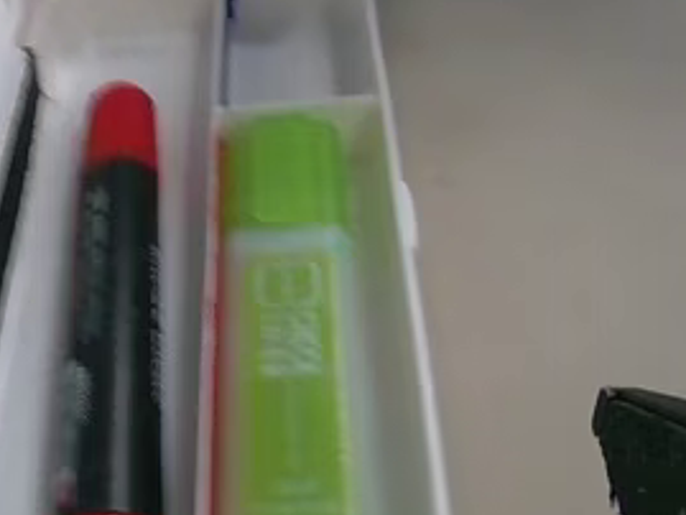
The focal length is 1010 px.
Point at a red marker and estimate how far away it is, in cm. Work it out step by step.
Location: (105, 363)
Edges: (67, 336), (159, 336)
Apparent span = 159 - 67 = 92 px
Real span ~ 1.7 cm
Distance = focal length * real span / apparent span = 1010 * 1.7 / 92 = 18.7 cm
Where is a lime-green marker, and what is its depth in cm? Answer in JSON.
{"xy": [291, 368], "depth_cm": 17.7}
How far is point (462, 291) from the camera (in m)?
0.206
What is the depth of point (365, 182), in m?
0.209
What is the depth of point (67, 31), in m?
0.259
